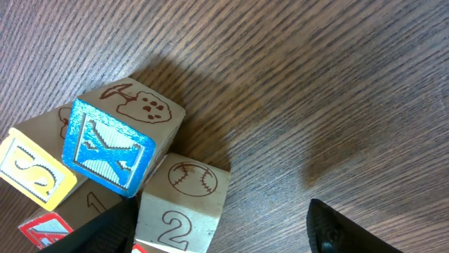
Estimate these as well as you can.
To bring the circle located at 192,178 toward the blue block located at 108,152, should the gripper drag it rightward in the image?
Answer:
No.
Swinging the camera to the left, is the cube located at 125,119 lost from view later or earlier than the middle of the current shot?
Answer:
Later.
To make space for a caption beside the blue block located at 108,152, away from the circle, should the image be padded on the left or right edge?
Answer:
Left.
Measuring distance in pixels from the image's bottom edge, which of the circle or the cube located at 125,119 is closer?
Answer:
The circle.
